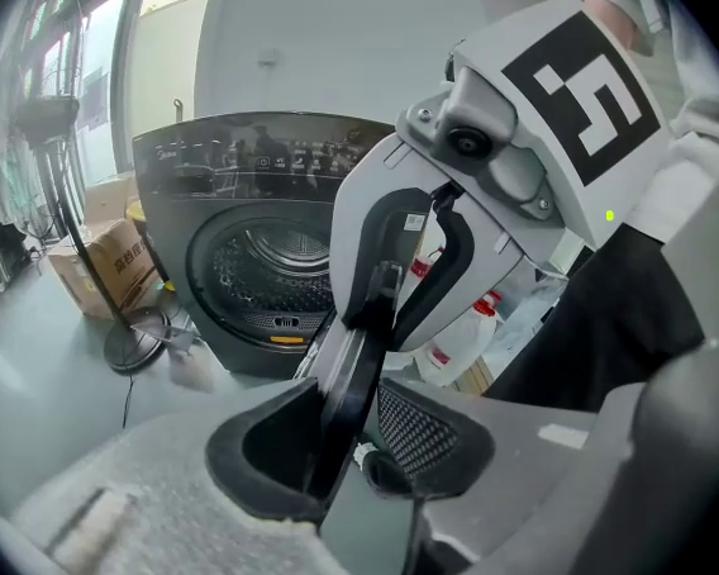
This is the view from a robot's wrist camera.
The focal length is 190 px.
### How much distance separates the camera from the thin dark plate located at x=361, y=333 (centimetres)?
11.6 centimetres

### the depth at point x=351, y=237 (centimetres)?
10.6 centimetres

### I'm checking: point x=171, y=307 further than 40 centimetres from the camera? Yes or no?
yes

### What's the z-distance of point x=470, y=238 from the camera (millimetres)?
92 millimetres

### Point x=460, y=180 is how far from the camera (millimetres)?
81 millimetres

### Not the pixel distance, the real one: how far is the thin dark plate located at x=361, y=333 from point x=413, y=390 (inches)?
1.8 inches

